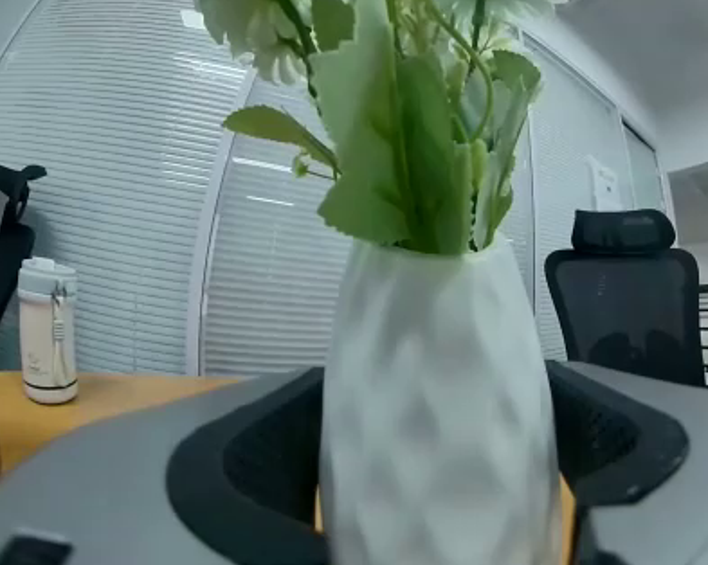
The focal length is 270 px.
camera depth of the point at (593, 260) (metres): 0.591
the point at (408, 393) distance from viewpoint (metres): 0.068
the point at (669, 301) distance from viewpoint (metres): 0.447
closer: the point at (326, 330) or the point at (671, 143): point at (326, 330)
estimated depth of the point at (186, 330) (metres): 0.657
